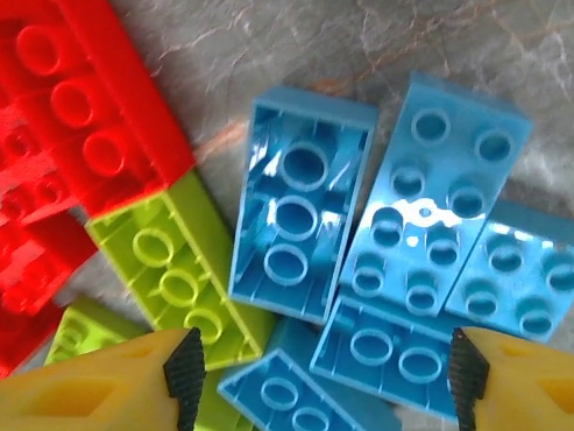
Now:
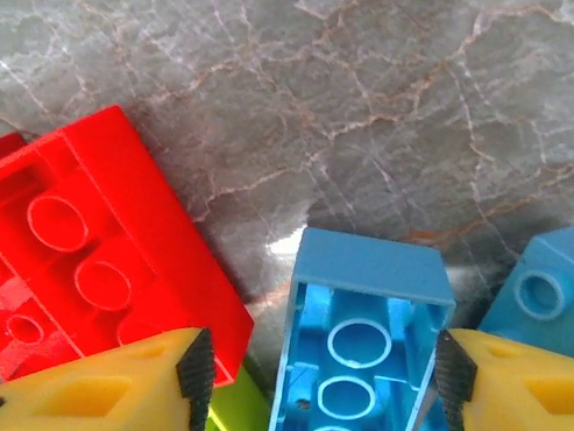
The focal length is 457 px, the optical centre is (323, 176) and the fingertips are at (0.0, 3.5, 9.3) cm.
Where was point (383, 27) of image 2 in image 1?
out of view
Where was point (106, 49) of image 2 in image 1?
out of view
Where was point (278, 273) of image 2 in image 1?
[217, 121]
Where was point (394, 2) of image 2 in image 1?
out of view
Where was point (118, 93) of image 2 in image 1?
out of view
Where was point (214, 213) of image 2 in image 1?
[165, 69]
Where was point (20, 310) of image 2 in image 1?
[13, 129]
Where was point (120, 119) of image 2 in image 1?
out of view
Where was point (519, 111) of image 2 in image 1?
out of view
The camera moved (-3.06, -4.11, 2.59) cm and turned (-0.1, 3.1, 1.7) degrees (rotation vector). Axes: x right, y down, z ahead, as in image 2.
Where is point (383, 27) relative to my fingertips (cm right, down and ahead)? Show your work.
In image 1: out of view, so can't triangulate
Estimated depth ≈ 9.1 cm
Right of the camera = (x − centre x) × depth ÷ focal length = (383 − 323) × 9.1 ÷ 457 = 1.2 cm
Down from the camera = (y − centre y) × depth ÷ focal length = (27 − 176) × 9.1 ÷ 457 = -3.0 cm
Offset = (right, down, depth) − fingertips = (1.2, -3.0, 9.1) − (0.0, 3.5, 9.3) = (1.2, -6.5, -0.2) cm
Between the fingers? no
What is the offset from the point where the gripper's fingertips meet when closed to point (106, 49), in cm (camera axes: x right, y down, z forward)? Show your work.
In image 1: out of view, so can't triangulate
Estimated depth ≈ 9.9 cm
Right of the camera = (x − centre x) × depth ÷ focal length = (106 − 323) × 9.9 ÷ 457 = -4.7 cm
Down from the camera = (y − centre y) × depth ÷ focal length = (49 − 176) × 9.9 ÷ 457 = -2.8 cm
Offset = (right, down, depth) − fingertips = (-4.7, -2.8, 9.9) − (0.0, 3.5, 9.3) = (-4.7, -6.3, 0.6) cm
Between the fingers? no
